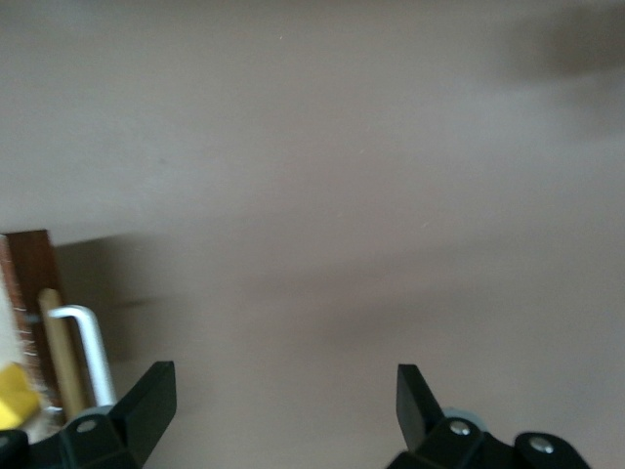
the yellow block left-right relation to gripper: Left
wrist-cam vertical offset from the tool axis to the yellow block: Down 11.9 centimetres
tool tip to the yellow block along axis: 18.6 centimetres
